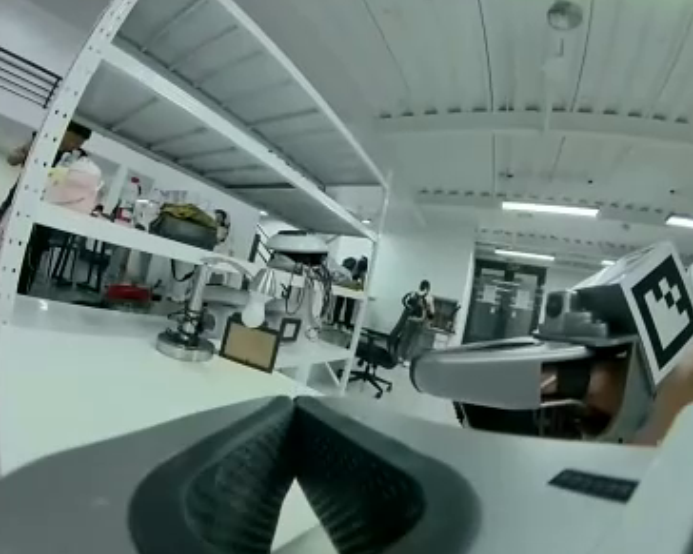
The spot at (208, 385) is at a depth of 1.7 feet.
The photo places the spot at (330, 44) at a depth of 6.2 feet.
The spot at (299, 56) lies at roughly 6.0 feet from the camera.
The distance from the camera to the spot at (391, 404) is 9.4 feet.
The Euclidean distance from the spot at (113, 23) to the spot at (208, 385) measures 2.9 feet.
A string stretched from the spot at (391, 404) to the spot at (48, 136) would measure 10.4 feet.
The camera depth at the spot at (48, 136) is 1.1 feet.
